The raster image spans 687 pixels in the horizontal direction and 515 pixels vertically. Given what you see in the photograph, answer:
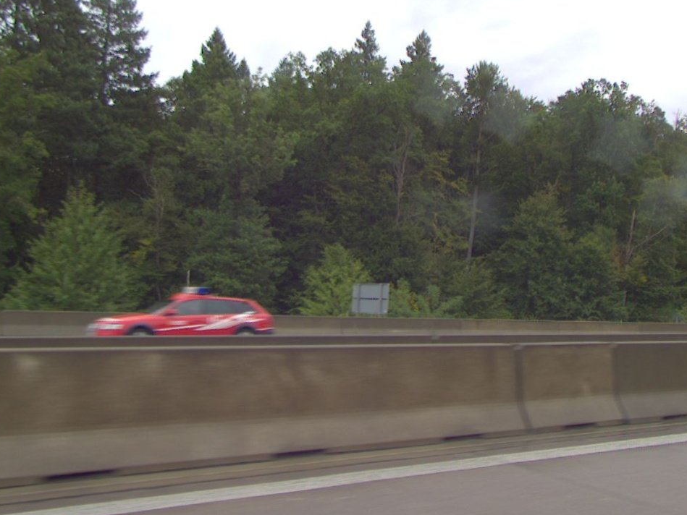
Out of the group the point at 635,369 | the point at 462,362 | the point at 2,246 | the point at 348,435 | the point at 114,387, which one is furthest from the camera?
the point at 2,246

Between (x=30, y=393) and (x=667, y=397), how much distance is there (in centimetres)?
806

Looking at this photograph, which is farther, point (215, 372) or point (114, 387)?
point (215, 372)

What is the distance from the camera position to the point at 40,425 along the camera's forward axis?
5.57 m

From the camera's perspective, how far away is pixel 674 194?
6760 centimetres

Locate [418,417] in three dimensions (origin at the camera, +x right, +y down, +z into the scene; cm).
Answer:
(79, 164, 750)

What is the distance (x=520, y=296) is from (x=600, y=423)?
228ft

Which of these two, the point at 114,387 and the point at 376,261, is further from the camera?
the point at 376,261

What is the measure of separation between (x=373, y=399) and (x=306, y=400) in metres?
0.81

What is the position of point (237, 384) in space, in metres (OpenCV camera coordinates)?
(-0.98, 1.12, 6.48)

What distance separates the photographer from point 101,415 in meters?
5.83

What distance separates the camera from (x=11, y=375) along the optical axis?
18.2 feet

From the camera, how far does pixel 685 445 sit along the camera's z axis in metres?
7.40

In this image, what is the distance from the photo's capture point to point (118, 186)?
61.2 m

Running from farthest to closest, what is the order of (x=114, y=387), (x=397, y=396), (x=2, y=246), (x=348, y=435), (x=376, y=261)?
(x=376, y=261), (x=2, y=246), (x=397, y=396), (x=348, y=435), (x=114, y=387)

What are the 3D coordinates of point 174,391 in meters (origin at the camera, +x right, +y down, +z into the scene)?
(-1.49, 1.14, 6.21)

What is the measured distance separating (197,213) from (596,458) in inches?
2243

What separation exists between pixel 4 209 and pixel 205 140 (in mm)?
14871

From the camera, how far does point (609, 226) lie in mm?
68026

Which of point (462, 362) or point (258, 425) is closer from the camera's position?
point (258, 425)

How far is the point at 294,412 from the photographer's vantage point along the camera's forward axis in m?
6.81

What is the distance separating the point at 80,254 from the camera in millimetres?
32836

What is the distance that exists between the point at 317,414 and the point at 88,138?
51.8 m
